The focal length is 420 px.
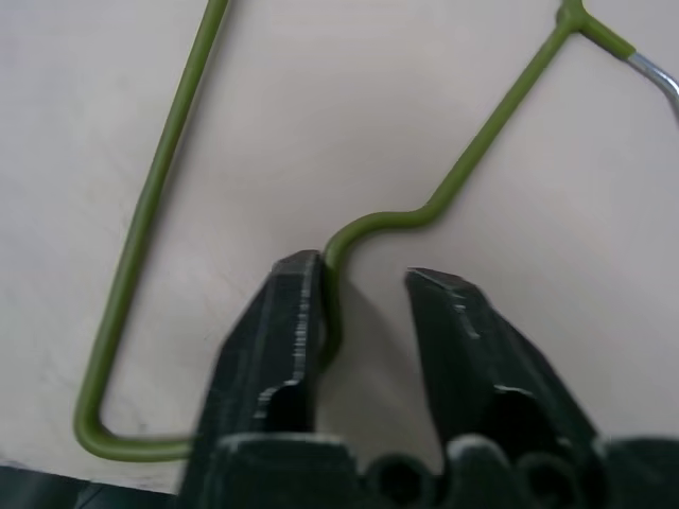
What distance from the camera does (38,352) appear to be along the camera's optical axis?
91 millimetres

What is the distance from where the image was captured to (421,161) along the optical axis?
0.111m

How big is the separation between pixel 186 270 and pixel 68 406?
38 mm

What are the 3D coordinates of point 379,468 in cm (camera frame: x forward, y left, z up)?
(6.0, -0.6, -3.1)

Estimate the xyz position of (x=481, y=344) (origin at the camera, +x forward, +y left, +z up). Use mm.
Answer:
(67, -23, -15)

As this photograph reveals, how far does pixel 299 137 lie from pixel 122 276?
5.5 centimetres

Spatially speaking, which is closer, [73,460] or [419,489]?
[419,489]

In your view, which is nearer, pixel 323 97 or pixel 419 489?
pixel 419 489

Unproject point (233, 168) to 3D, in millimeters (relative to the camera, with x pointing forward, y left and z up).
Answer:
(105, 26, 21)

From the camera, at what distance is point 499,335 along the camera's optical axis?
68 millimetres

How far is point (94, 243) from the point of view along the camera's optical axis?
9.6 centimetres

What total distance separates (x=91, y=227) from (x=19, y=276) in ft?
0.061

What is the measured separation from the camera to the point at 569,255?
0.378ft

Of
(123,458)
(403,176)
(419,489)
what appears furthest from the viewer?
(403,176)

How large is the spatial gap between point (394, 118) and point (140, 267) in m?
0.074

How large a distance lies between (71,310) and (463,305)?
8.4cm

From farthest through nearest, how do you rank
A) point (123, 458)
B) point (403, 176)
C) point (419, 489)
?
point (403, 176) → point (123, 458) → point (419, 489)

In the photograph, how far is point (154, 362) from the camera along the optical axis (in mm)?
95

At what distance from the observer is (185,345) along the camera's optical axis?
96mm

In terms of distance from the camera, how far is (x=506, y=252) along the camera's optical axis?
0.113m

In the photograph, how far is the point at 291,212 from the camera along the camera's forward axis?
0.105m

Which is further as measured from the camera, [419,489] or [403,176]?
[403,176]
